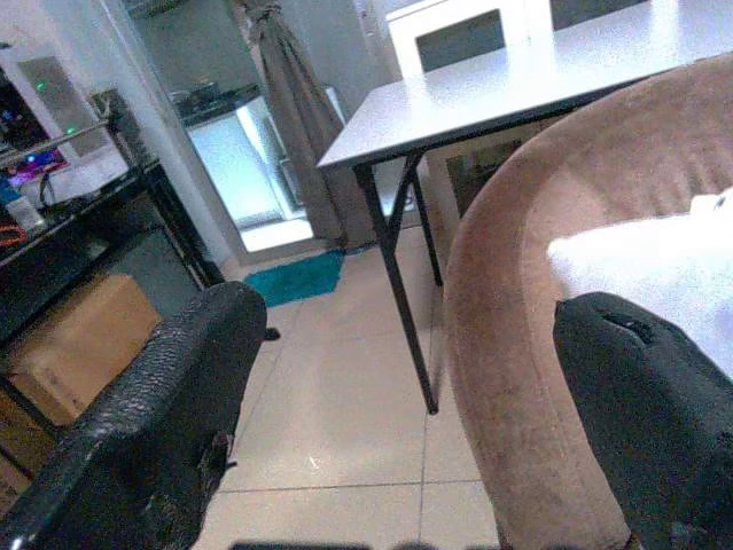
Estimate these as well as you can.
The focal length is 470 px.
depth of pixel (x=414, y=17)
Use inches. Approximately 49.9 in.
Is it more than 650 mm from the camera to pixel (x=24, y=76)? Yes.
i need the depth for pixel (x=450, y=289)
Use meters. Approximately 0.527 m.
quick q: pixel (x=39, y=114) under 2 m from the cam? Yes.
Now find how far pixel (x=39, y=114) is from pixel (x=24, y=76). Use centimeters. Approximately 9.9 cm.
